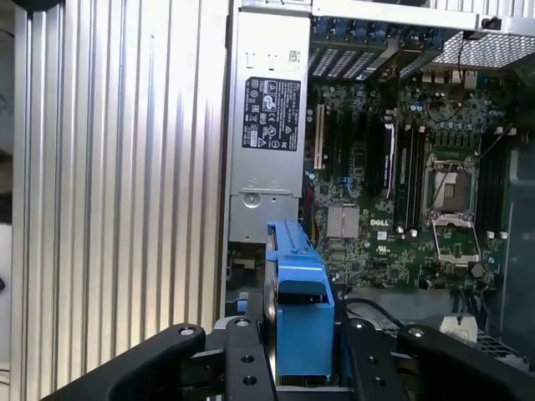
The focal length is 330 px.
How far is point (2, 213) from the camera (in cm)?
50.5
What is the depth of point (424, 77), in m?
0.44
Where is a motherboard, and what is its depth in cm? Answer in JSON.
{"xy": [405, 185], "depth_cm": 45.2}
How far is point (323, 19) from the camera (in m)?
0.31
